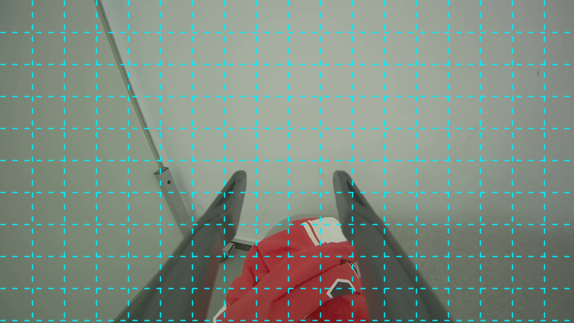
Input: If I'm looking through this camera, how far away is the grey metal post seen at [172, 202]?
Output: About 26.9in
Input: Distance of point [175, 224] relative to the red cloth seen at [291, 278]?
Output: About 25.8in
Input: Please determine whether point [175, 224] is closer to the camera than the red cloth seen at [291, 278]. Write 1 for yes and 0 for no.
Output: 0
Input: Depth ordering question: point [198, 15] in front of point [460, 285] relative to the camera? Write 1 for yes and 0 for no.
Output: 0
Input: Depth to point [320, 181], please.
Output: About 21.2in
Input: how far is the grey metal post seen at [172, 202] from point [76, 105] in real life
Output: About 14.1in
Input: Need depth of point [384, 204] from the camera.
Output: About 19.9in
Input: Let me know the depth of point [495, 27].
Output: About 12.5in
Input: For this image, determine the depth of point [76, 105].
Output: About 17.8in
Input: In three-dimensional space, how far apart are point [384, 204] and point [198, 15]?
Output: About 23.6in
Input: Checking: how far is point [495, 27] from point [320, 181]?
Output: About 16.7in
